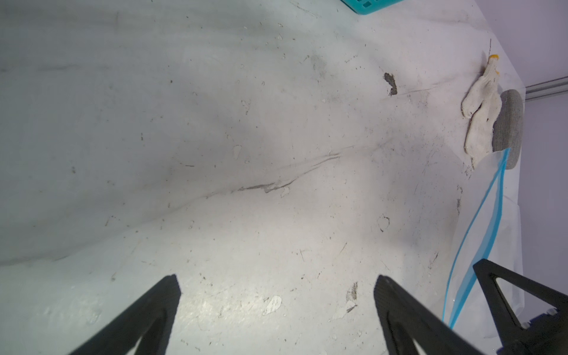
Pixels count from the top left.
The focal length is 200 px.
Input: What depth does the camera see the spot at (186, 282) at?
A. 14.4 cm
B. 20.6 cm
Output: A
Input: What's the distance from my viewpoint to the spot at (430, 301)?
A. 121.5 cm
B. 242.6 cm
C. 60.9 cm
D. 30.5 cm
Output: D
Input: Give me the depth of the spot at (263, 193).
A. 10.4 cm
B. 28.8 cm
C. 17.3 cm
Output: C
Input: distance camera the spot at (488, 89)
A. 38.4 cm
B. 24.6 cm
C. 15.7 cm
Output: A
